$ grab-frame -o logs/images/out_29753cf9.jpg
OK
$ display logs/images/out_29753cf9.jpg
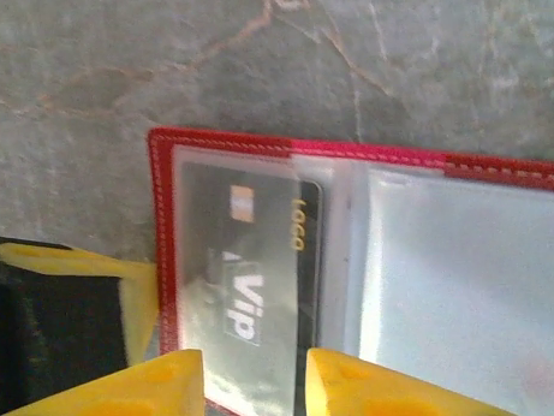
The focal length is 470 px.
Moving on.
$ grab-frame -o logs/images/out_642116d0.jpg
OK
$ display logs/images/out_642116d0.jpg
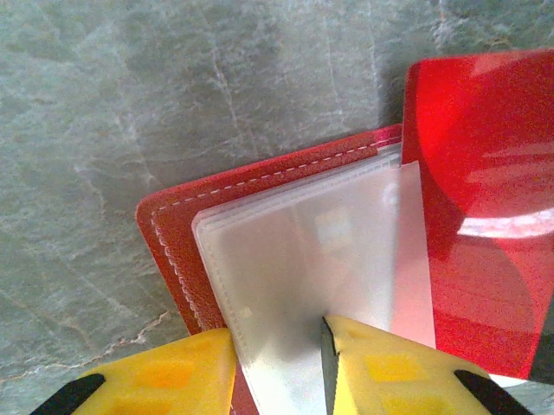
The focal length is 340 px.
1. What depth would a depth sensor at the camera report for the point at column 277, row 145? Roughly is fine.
Around 8 cm
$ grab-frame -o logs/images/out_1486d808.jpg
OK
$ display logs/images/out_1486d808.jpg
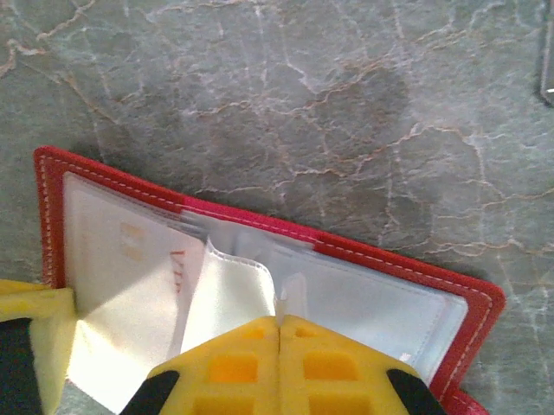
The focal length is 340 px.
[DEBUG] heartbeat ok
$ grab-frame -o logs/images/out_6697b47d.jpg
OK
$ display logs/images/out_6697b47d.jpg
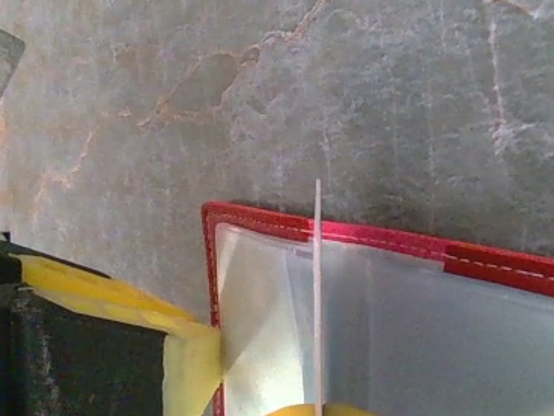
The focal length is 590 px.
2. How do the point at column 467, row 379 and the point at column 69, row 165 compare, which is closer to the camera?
The point at column 467, row 379
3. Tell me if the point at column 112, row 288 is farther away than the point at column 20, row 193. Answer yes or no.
No
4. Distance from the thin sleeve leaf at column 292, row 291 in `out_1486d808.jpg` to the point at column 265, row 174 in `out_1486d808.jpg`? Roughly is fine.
Around 4 cm
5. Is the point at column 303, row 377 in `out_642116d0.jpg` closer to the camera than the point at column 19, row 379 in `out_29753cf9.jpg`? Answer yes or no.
Yes
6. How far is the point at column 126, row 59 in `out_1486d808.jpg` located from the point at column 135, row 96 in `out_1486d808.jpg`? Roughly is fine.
Around 1 cm
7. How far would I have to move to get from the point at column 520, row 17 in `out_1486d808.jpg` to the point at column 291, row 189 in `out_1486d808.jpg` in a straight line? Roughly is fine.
Around 8 cm
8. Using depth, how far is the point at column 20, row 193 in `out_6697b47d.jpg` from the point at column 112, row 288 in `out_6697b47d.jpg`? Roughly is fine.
Around 32 cm
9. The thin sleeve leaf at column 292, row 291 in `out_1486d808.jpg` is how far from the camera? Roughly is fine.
Around 11 cm
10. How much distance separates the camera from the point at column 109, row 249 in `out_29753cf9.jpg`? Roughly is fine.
Around 20 cm
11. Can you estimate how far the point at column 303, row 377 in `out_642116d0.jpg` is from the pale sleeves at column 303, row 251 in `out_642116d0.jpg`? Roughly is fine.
Around 4 cm
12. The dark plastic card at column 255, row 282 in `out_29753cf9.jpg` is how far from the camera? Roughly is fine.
Around 15 cm
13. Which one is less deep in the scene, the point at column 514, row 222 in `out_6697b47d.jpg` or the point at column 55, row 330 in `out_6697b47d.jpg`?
The point at column 514, row 222 in `out_6697b47d.jpg`
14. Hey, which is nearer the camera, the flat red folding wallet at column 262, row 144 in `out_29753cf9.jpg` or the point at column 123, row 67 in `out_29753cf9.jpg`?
The flat red folding wallet at column 262, row 144 in `out_29753cf9.jpg`
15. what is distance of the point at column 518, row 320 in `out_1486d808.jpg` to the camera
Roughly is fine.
Around 10 cm
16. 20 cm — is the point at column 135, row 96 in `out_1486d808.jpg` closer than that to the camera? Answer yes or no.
Yes
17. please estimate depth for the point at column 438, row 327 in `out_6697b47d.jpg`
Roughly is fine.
Around 11 cm
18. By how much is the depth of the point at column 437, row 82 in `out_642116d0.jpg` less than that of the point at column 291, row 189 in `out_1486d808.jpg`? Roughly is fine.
3 cm
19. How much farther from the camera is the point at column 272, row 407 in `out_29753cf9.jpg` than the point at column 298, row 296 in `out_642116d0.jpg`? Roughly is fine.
7 cm
